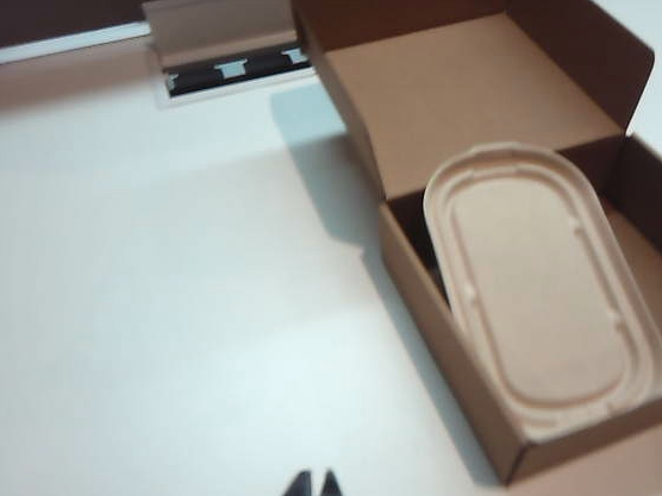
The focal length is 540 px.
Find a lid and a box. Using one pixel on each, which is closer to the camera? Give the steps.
Lid: at (551, 313), depth ≈ 34.5 cm
Box: at (435, 73), depth ≈ 46.1 cm
Depths: 34.5 < 46.1
Closer: lid
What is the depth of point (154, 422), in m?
0.334
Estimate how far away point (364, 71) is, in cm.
46.8
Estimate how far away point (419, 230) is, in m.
0.396
